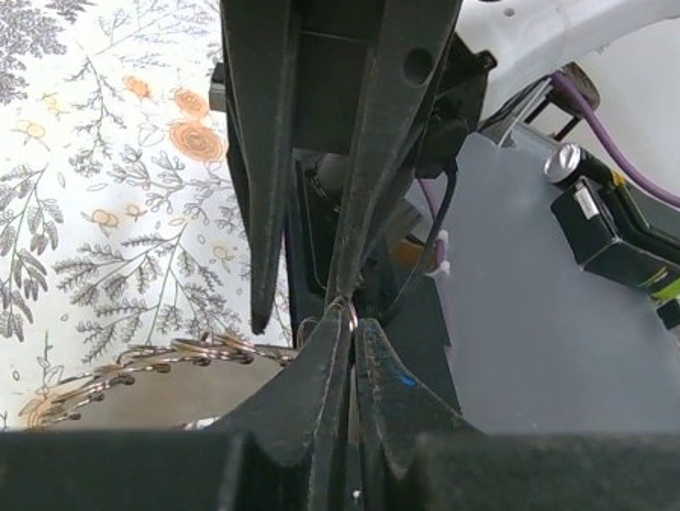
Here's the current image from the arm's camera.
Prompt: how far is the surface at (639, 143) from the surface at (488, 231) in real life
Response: I get 223.8 cm.

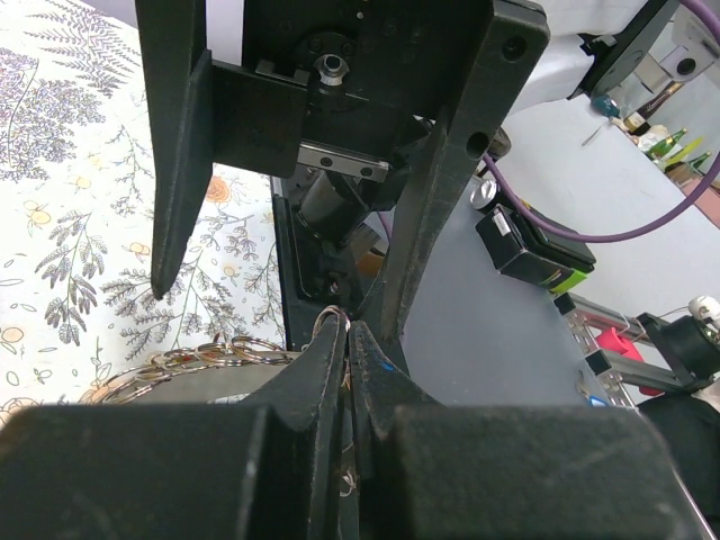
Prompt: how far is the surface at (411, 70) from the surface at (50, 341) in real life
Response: I get 23.5 cm.

